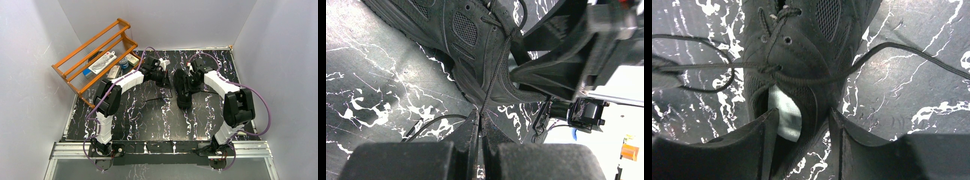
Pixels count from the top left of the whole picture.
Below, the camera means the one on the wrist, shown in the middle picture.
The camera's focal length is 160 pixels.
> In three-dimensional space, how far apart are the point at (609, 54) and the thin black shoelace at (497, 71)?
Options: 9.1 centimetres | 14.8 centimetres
9.1 centimetres
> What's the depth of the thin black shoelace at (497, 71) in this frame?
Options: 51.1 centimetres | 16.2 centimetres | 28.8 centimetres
16.2 centimetres
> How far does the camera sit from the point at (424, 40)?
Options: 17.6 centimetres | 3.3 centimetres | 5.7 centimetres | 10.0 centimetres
17.6 centimetres
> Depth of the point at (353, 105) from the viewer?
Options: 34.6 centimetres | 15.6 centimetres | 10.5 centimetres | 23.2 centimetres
15.6 centimetres
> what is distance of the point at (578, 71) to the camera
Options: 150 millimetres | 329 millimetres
150 millimetres
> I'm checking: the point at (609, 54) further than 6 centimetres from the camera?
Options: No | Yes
Yes
